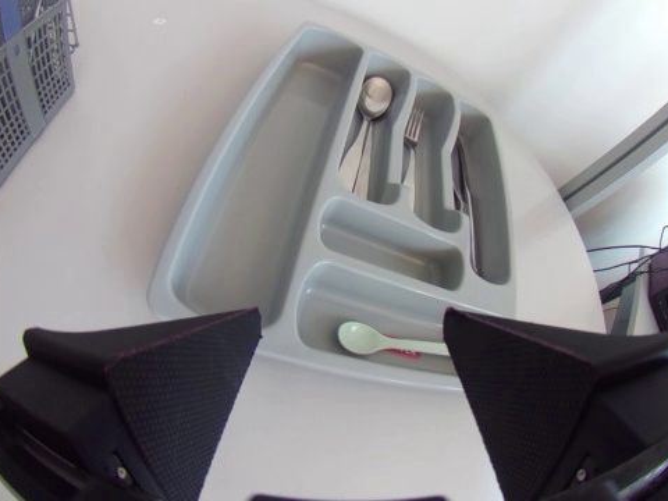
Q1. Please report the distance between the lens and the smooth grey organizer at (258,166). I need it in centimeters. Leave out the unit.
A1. 26.8

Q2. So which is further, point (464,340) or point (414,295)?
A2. point (414,295)

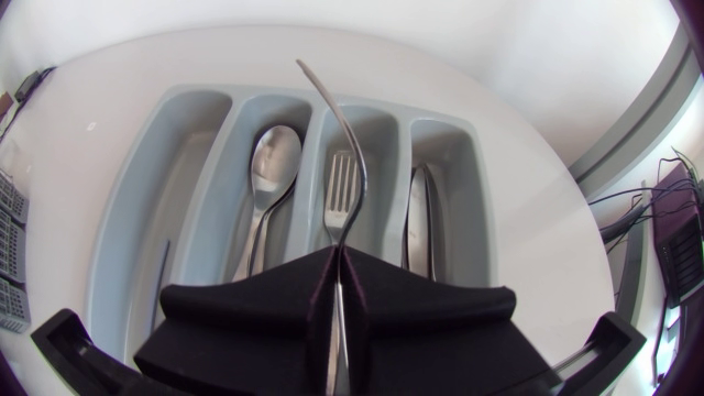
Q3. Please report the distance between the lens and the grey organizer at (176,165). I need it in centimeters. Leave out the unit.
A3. 20.6

